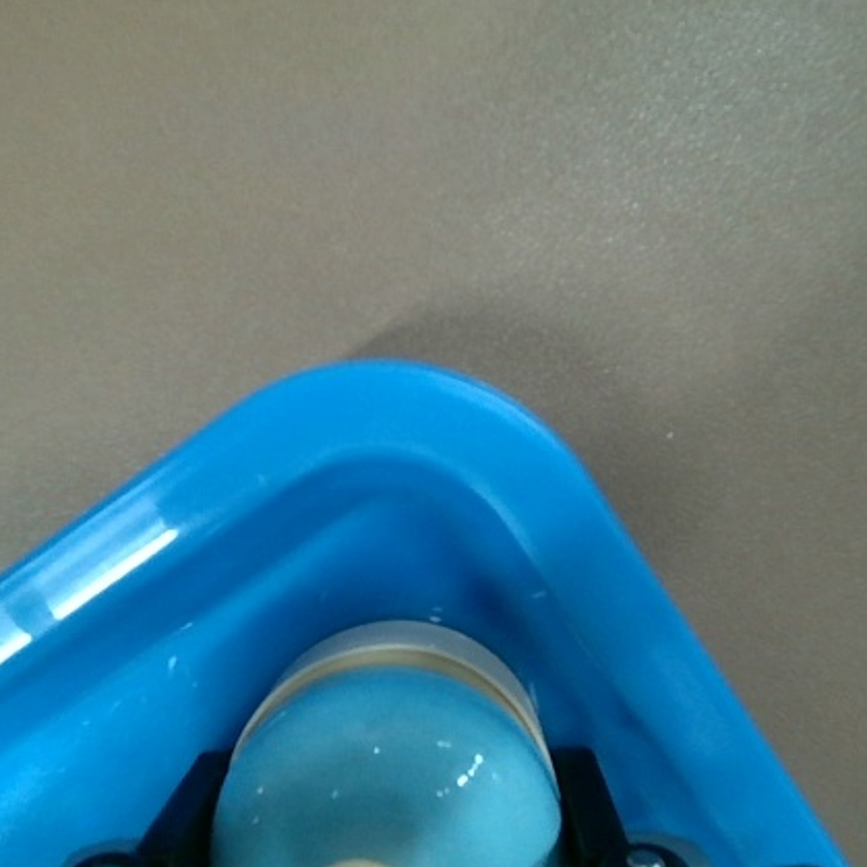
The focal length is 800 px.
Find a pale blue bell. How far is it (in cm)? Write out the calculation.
Position in the image: (383, 810)
Edge pixels: (218, 802), (559, 802)
Size in pixels = 559 - 218 = 341 px
Physical size ≈ 5.5 cm
Depth = focal length * physical size / size in pixels = 800 * 5.5 / 341 = 12.9 cm
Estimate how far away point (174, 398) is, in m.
0.149
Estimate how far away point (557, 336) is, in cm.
14.5
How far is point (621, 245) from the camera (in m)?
0.142
